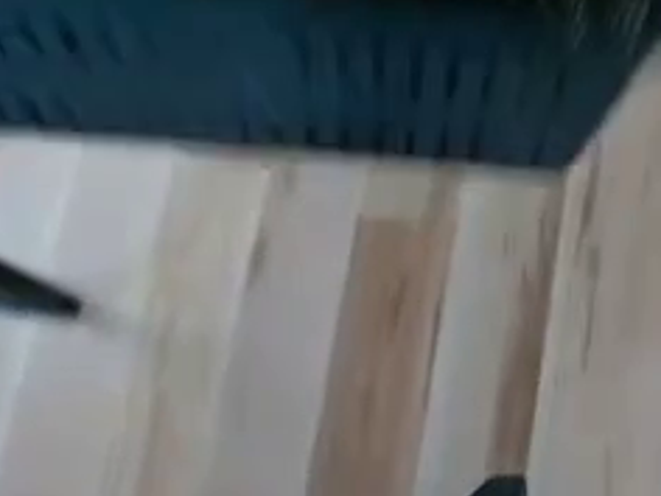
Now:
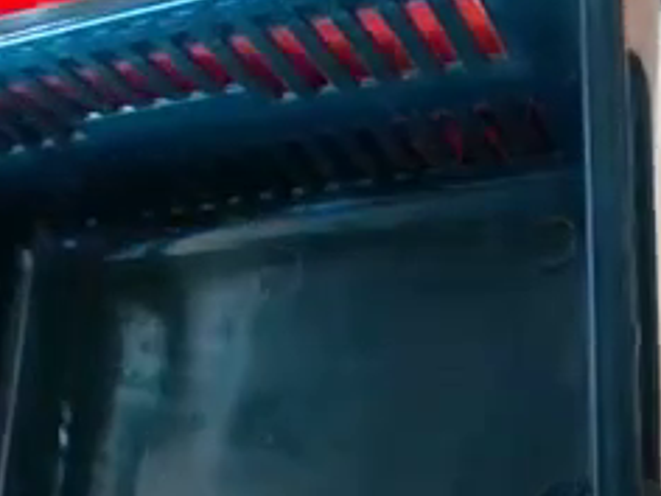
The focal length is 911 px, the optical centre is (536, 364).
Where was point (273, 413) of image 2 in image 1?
out of view
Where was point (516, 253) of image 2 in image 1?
out of view
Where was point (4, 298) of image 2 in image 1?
out of view
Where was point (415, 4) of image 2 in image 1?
out of view
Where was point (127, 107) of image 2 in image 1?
out of view
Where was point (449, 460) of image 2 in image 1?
out of view
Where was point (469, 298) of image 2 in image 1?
out of view
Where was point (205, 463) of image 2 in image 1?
out of view
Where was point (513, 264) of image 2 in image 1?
out of view
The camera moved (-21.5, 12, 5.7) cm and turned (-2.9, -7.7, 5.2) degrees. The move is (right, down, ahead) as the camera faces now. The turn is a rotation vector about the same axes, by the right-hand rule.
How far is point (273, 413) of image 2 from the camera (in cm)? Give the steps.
Match in image 1: out of view, so can't triangulate
Depth by eye: about 17.6 cm
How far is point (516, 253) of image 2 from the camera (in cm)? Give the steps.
Match in image 1: out of view, so can't triangulate
Depth by eye: about 16.6 cm
